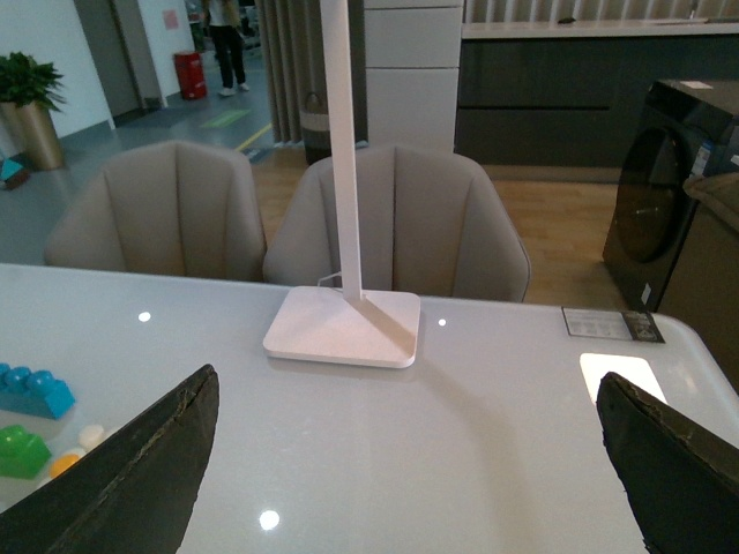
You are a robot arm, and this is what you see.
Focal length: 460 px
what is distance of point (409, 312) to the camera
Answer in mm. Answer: 724
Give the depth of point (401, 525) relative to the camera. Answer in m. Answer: 0.462
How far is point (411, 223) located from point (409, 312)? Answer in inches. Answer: 10.8
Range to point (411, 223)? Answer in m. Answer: 0.941
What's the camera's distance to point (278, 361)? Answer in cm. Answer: 66.8
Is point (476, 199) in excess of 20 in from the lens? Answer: yes
